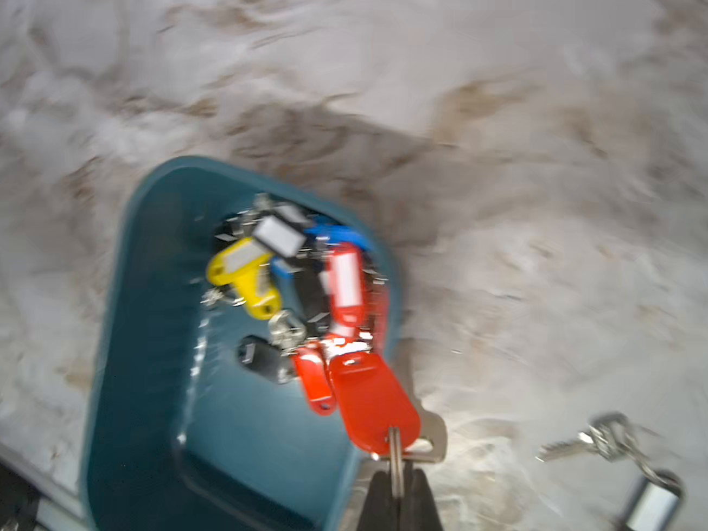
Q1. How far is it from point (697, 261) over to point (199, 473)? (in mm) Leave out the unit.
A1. 358

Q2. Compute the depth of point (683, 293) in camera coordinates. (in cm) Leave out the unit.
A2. 17.5

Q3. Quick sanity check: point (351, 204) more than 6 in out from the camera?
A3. Yes

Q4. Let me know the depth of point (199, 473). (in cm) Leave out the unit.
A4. 29.5

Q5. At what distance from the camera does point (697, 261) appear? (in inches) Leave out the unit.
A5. 6.8

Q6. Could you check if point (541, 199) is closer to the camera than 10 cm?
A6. No

